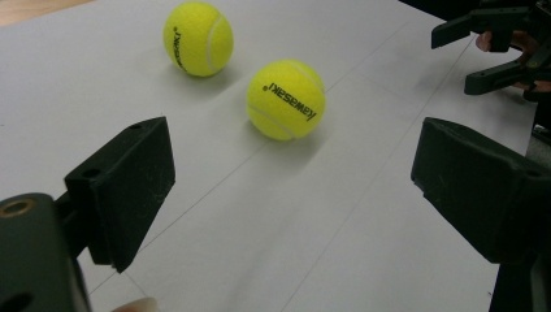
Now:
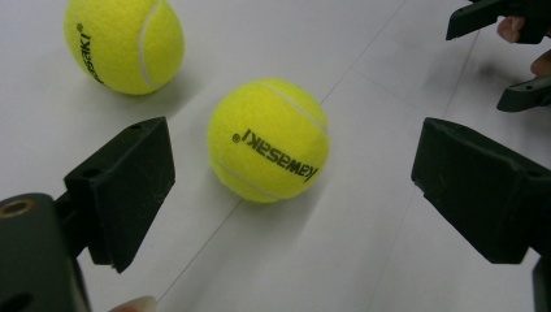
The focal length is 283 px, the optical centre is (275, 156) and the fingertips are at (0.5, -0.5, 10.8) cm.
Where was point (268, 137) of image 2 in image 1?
[284, 86]
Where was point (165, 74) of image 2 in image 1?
[221, 62]
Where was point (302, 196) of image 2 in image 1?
[306, 139]
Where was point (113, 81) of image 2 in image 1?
[189, 63]
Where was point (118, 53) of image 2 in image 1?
[195, 45]
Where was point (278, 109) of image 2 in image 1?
[291, 72]
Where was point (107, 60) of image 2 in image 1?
[188, 48]
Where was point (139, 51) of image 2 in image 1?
[208, 44]
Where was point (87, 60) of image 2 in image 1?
[176, 49]
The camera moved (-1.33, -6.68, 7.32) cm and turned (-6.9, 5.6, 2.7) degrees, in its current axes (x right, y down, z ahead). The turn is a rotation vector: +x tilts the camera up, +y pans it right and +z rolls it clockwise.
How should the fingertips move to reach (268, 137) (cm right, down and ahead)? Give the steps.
Same point in image 1: (284, 86)
Lens distortion: small
Without the rotation = (284, 86) rotated by (6.9, -5.6, -2.7) degrees = (252, 49)
Parallax in y = 49 - 137 = -88 px
Pixels from centre = 49 - 156 = -107 px
Depth = (focal length * move down - pixels from centre * move ahead) / parallax = (283 * (-6.68) - (-107) * 7.32) / (-88) = (-1890.44 - (-783.24)) / (-88) = -1107.2 / (-88) = 12.6 cm
Right of the camera = (x - centre x) * depth / focal length = (268 - 275) * 12.6 / 283 = -0.3 cm
Down from the camera = (y - centre y) * depth / focal length = (137 - 156) * 12.6 / 283 = -0.8 cm
From the fingertips = (right, down, depth) - fingertips = (-0.3, -0.8, 12.6) - (0.5, -0.5, 10.8) = (-0.8, -0.3, 1.8) cm
Between the fingers? no
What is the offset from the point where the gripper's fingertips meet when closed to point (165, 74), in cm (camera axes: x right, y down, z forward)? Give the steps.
Same point in image 1: (221, 62)
Lens distortion: small
Without the rotation = (221, 62) rotated by (6.9, -5.6, -2.7) degrees = (183, 23)
Parallax in y = 23 - 74 = -51 px
Pixels from centre = 23 - 156 = -133 px
Depth = (focal length * move down - pixels from centre * move ahead) / parallax = (283 * (-6.68) - (-133) * 7.32) / (-51) = (-1890.44 - (-973.56)) / (-51) = -916.88 / (-51) = 18.0 cm
Right of the camera = (x - centre x) * depth / focal length = (165 - 275) * 18.0 / 283 = -7.0 cm
Down from the camera = (y - centre y) * depth / focal length = (74 - 156) * 18.0 / 283 = -5.2 cm
From the fingertips = (right, down, depth) - fingertips = (-7.0, -5.2, 18.0) - (0.5, -0.5, 10.8) = (-7.5, -4.7, 7.2) cm
Between the fingers? no
